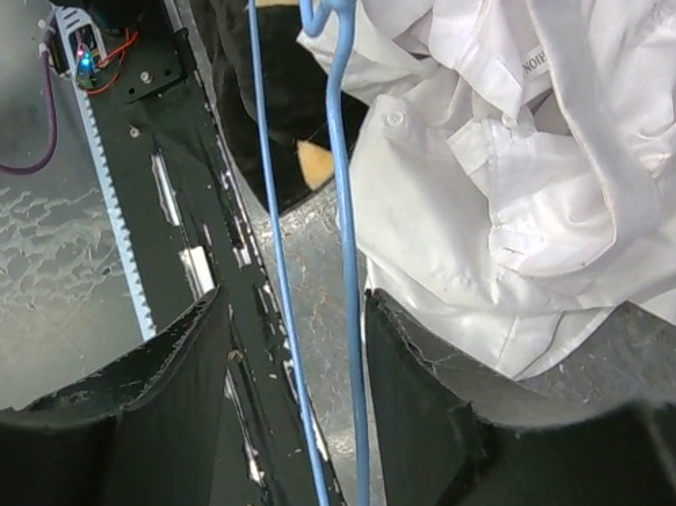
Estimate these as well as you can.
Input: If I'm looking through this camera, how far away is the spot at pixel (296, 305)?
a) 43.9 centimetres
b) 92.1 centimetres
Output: a
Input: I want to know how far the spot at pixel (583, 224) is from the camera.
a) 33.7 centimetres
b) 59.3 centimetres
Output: a
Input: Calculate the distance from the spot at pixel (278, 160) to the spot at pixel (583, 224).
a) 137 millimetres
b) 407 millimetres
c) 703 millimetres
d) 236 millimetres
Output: d
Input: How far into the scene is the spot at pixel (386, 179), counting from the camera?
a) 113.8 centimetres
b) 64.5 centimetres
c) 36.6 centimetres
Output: c
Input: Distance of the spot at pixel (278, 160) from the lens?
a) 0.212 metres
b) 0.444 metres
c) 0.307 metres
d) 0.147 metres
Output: b
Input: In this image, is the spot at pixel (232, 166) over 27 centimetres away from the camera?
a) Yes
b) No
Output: a
